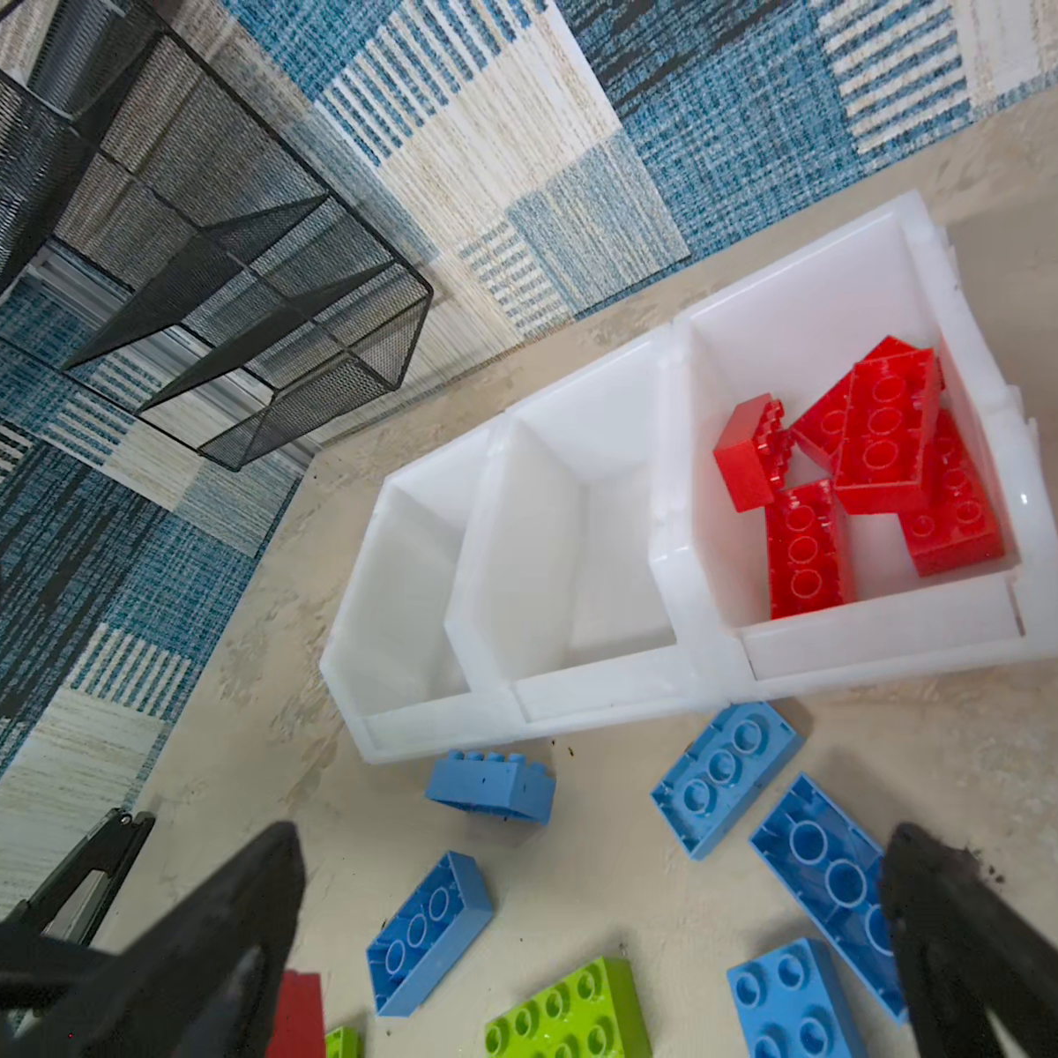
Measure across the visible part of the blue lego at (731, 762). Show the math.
Real size ≈ 6.4 cm
Opposite edges: (674, 830), (775, 711)
Apparent size = √((775 - 674)² + (830 - 711)²) = 156 px
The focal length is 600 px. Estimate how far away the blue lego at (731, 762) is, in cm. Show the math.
Distance = focal length × real size / apparent size = 600 × 6.4 / 156 = 24.6 cm
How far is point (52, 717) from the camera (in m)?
0.63
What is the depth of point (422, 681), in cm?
40.6
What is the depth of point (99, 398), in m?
0.71
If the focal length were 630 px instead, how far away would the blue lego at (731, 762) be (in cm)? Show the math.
Distance = focal length × real size / apparent size = 630 × 6.4 / 156 = 25.8 cm
